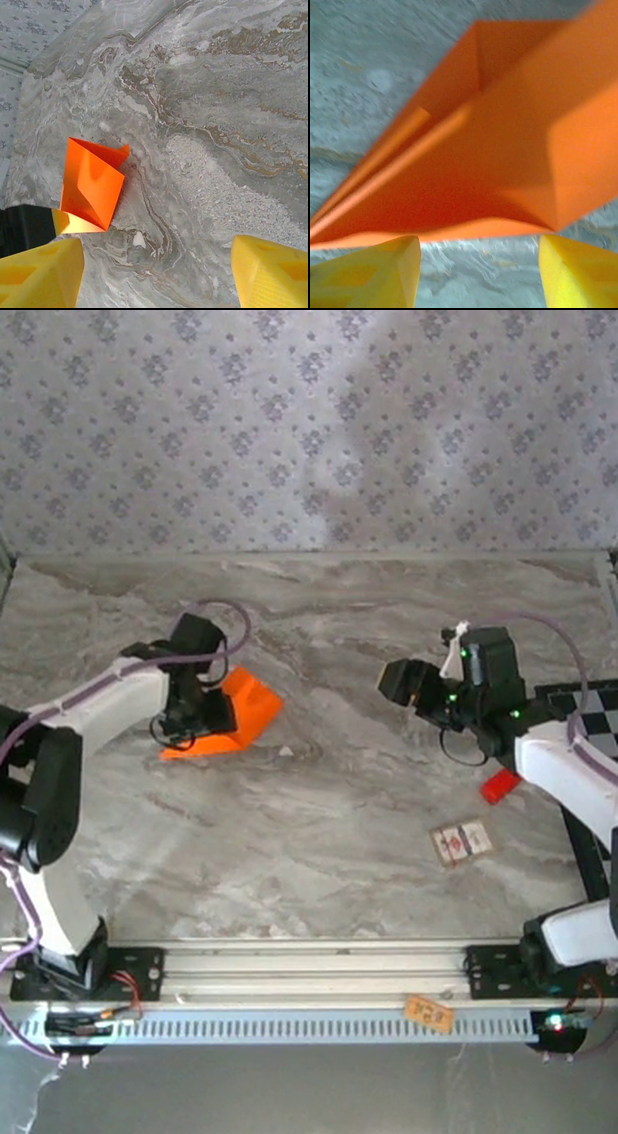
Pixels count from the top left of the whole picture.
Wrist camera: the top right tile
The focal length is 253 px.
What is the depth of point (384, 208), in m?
0.12
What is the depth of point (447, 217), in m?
0.12
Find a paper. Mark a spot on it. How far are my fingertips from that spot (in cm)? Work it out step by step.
Where the fingertips would meet: pixel (478, 249), depth ≈ 9.3 cm
Paper: pixel (523, 140), depth ≈ 11.8 cm
Ahead = object depth − fingertip depth = 11.8 − 9.3 = 2.5 cm
Right of the fingertips ≈ 2.1 cm
Down from the fingertips ≈ -4.1 cm
Total distance = √(ahead² + right² + down²) = √(2.5² + 2.1² + (-4.1)²) = 5.2 cm
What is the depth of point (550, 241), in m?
0.08
